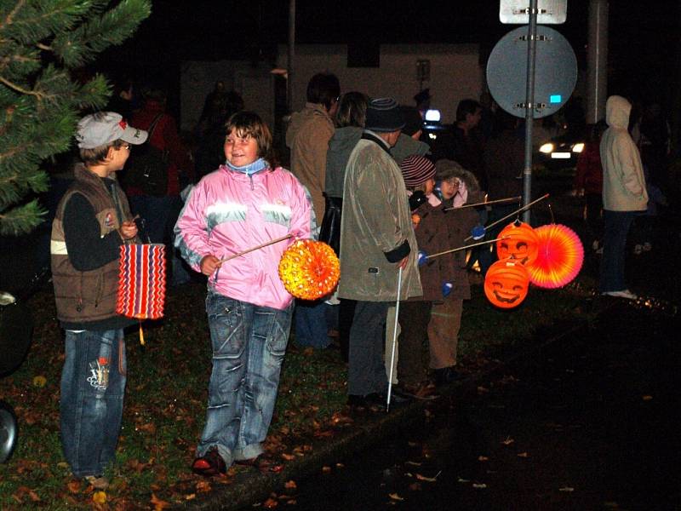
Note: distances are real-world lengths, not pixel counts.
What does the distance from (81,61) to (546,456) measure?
14.0ft

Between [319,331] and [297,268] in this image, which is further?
[319,331]

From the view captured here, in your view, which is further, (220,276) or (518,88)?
(518,88)

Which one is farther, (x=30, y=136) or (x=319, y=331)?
(x=319, y=331)

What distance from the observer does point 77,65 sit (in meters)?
4.65

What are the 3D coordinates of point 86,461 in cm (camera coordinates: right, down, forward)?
(-137, 111, 641)

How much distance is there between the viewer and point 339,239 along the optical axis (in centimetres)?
916

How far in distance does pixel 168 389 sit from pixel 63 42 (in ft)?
15.0

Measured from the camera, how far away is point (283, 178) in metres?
6.79

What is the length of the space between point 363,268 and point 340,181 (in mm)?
1262

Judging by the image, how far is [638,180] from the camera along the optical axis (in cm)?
1319

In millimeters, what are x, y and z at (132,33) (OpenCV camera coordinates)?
(-838, -892, 4766)

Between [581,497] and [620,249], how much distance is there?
7.18 meters

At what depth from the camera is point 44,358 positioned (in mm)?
9758

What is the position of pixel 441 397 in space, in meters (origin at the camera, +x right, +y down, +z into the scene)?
(0.76, 1.07, 8.97)

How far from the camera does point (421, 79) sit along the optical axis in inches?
1581

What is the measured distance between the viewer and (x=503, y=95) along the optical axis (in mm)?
11297

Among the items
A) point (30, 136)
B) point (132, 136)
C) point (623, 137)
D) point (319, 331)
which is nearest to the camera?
point (30, 136)

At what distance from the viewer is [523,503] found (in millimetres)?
6637

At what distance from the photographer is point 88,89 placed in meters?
4.78

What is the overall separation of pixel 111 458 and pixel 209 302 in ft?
3.38

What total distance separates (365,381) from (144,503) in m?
2.54

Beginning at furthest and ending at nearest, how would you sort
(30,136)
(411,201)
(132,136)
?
(411,201) > (132,136) > (30,136)
